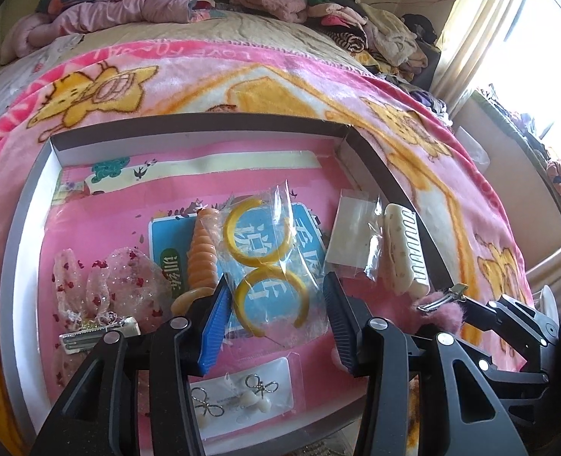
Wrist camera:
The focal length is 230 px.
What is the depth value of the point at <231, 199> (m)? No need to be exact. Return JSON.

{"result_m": 0.17}

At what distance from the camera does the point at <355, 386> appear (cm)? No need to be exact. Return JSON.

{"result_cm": 12}

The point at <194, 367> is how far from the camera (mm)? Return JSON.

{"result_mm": 61}

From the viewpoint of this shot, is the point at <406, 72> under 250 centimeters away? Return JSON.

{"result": true}

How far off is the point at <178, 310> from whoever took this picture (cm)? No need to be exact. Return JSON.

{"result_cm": 10}

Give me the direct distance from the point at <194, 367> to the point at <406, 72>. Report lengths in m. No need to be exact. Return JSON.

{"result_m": 1.87}

